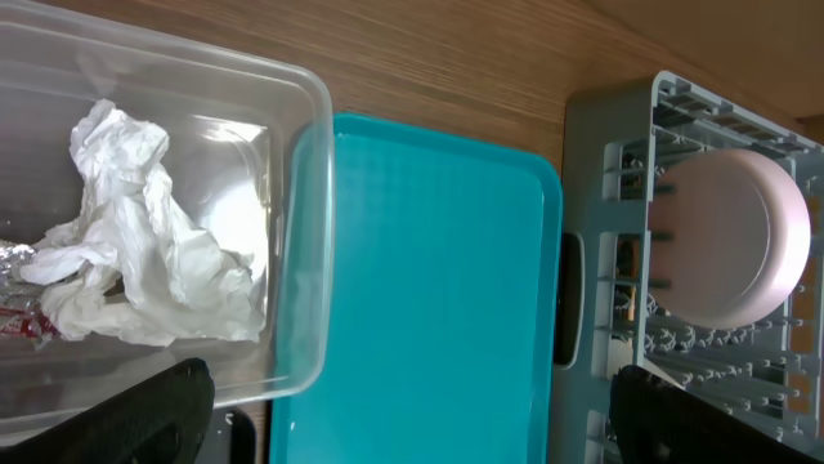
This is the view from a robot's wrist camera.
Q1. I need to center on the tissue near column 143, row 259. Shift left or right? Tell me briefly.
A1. That's left.

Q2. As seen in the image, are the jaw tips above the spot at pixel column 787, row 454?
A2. Yes.

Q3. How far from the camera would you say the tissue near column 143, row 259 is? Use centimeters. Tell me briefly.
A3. I'd say 25.0 cm.

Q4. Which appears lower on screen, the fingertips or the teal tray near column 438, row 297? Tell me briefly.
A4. In the shot, the fingertips appear lower than the teal tray near column 438, row 297.

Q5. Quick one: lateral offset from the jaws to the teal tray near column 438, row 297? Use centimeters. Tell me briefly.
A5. 2.5 cm right, more or less.

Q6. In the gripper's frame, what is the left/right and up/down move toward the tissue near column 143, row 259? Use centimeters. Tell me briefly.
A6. Move the gripper 16.2 cm left and 5.2 cm down.

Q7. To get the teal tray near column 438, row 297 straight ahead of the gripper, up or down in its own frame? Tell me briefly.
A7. Move down.

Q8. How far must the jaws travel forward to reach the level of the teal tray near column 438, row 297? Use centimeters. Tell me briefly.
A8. It's 27.0 cm.

